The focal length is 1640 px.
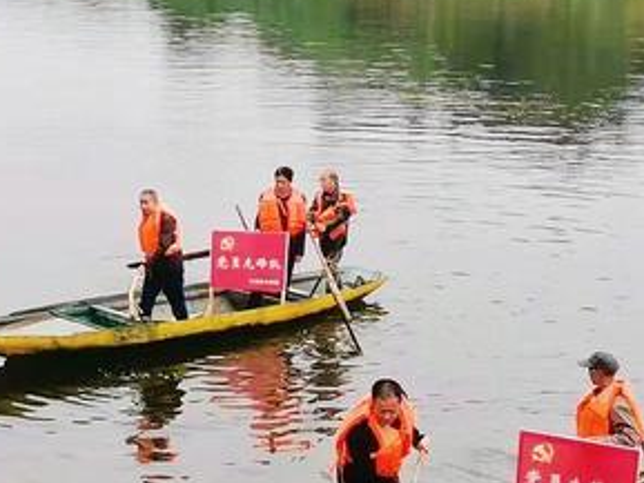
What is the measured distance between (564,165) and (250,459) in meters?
17.0

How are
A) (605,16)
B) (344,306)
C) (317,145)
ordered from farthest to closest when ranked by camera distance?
(605,16)
(317,145)
(344,306)

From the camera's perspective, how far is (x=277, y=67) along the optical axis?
4188 centimetres

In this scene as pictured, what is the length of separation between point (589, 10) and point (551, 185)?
96.7 feet

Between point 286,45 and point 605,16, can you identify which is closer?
point 286,45

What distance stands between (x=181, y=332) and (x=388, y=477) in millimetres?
7578

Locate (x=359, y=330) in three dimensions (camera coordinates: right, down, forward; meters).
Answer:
(0.46, 1.10, 20.37)

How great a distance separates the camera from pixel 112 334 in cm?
1773

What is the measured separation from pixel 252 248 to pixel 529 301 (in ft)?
14.8

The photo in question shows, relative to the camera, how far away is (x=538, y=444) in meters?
12.2

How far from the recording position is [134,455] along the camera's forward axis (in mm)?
15526

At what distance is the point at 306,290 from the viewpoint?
68.3ft

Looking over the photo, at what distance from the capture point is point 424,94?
38.8m

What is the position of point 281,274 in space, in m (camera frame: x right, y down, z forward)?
(-0.48, 0.40, 19.48)

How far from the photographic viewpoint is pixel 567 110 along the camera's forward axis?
37464 mm

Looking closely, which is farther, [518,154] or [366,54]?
[366,54]

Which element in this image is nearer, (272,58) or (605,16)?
(272,58)

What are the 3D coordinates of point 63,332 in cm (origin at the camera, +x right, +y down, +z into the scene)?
(-284, 100, 1790)

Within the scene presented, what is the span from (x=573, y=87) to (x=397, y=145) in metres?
9.65

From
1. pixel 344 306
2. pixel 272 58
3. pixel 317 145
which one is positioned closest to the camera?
pixel 344 306

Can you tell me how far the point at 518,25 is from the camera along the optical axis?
5240 cm

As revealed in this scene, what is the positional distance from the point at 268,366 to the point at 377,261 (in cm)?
570

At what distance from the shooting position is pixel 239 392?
58.0 ft
